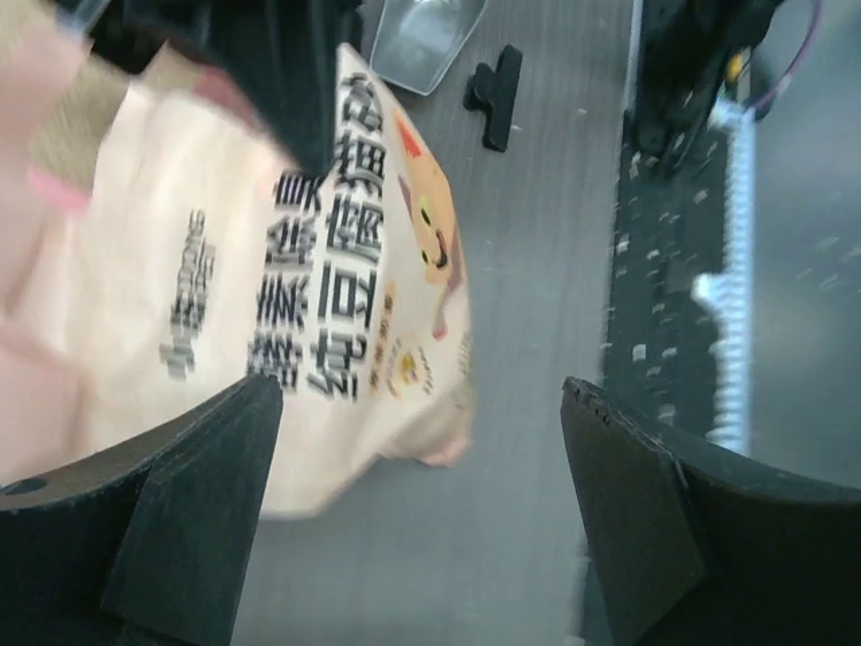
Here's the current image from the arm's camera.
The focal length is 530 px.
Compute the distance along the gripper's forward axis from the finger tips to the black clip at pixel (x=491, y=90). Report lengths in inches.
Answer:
14.4 inches forward.
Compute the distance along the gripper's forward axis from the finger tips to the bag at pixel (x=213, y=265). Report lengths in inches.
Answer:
3.1 inches forward.
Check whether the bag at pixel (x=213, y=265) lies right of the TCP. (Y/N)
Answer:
N
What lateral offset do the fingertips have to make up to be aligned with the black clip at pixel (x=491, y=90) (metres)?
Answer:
From here, 0.058 metres right.
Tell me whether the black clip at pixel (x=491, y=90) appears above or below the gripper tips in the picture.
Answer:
The black clip at pixel (x=491, y=90) appears above the gripper tips in the picture.
